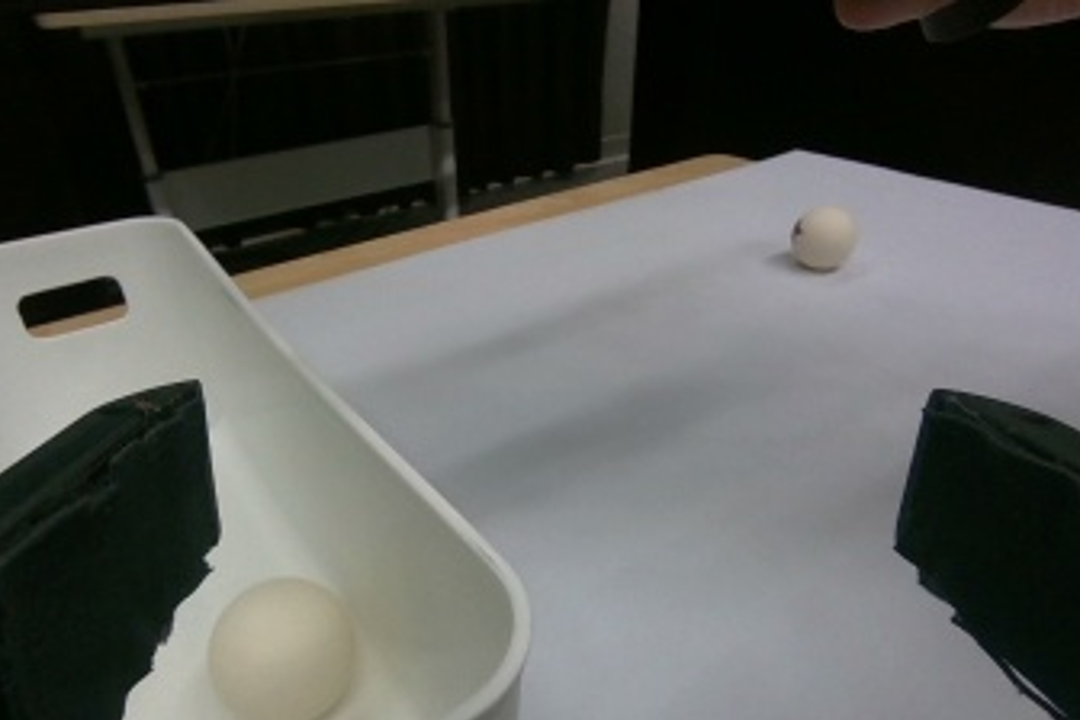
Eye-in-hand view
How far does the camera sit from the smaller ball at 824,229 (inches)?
17.4 in.
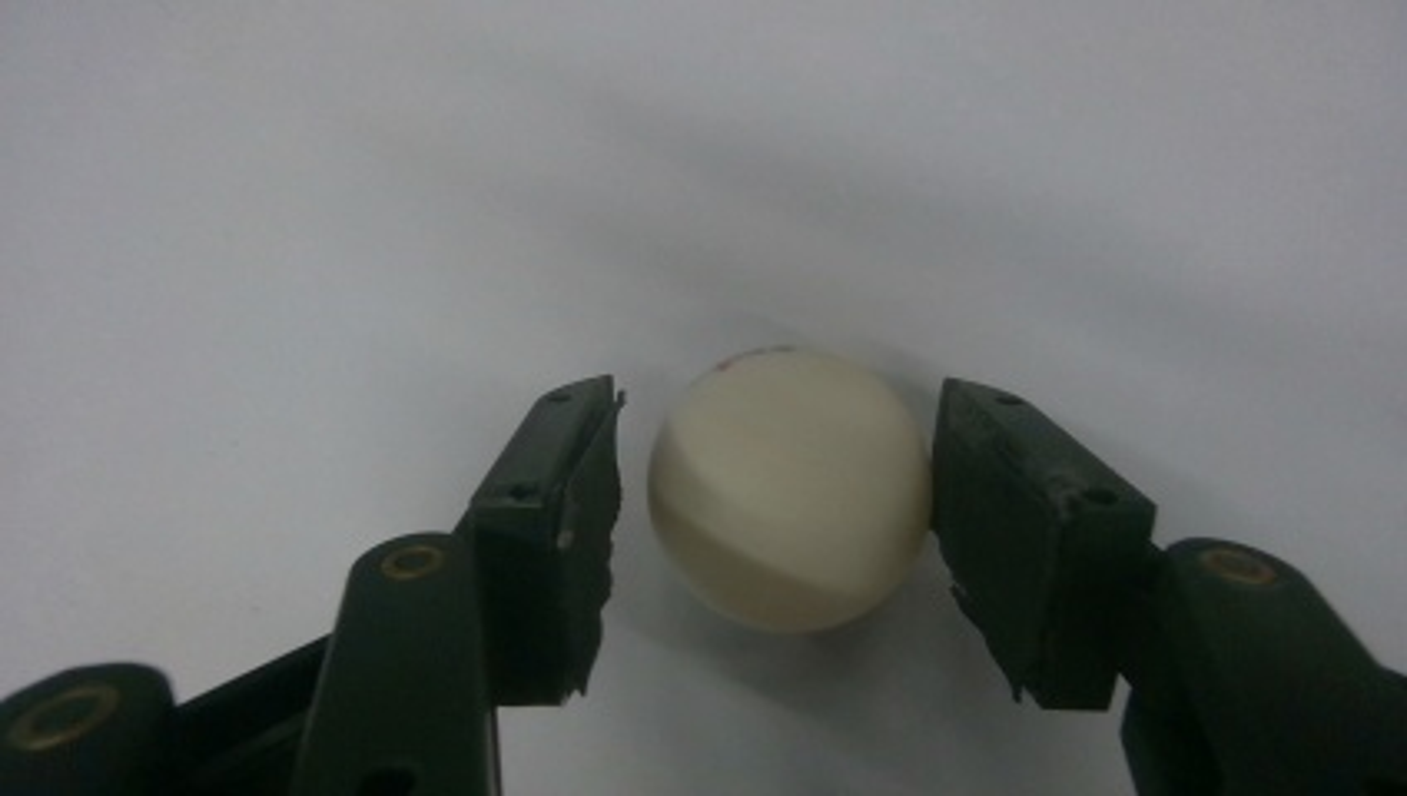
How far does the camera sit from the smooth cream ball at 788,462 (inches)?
3.4 in.
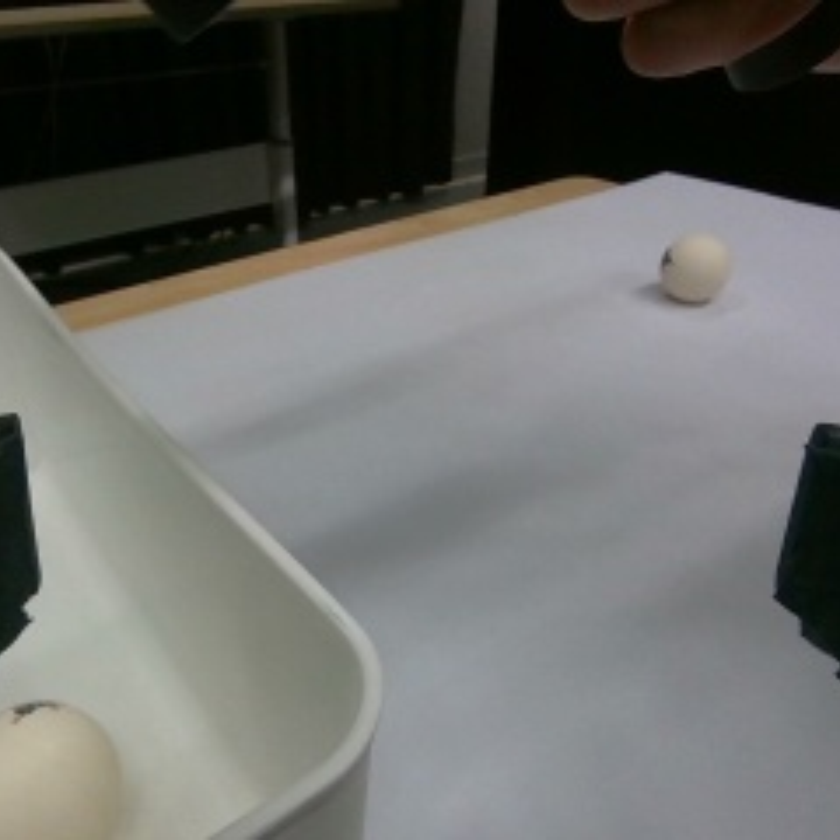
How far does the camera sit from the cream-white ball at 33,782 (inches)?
6.8 in.
